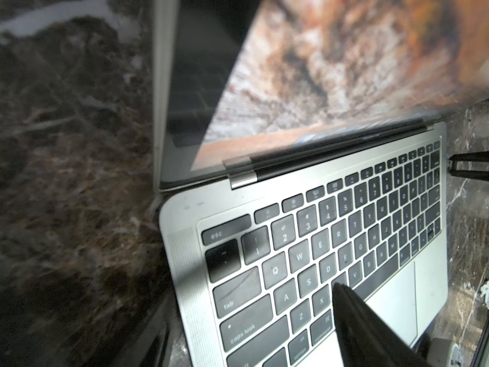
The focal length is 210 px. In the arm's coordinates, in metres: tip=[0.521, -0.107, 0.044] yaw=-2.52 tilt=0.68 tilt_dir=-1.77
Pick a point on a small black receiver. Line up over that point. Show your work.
Small black receiver: at (450, 164)
Where the gripper would land: (242, 282)
Gap right in the picture ≈ 0.278 m
Gap up in the picture ≈ 0.060 m
Picture right, in the arm's axes = (cos(yaw), sin(yaw)) = (cos(-2.52), sin(-2.52)) = (-0.813, -0.582)
Picture up, in the arm's axes = (-sin(yaw), cos(yaw)) = (0.582, -0.813)
Move = gap right × picture right + gap up × picture up = 0.278 × (-0.813, -0.582) + 0.060 × (0.582, -0.813) = (-0.191, -0.211) m
Target = tip + move = (0.521, -0.107) + (-0.191, -0.211) = (0.330, -0.318) m
Length of the move = √((-0.191)² + (-0.211)²) = 0.285 m
Already lined up (within 0.02 m)? 0.285 ≥ 0.02, so no
